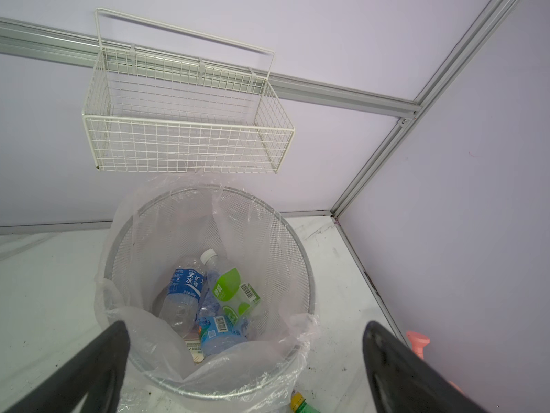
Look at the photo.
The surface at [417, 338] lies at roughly 53.3 cm from the camera.
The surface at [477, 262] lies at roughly 56.9 cm from the camera.
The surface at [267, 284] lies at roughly 41.1 cm from the camera.
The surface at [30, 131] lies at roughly 35.5 cm from the camera.
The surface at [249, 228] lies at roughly 40.6 cm from the camera.
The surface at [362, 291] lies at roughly 71.3 cm from the camera.
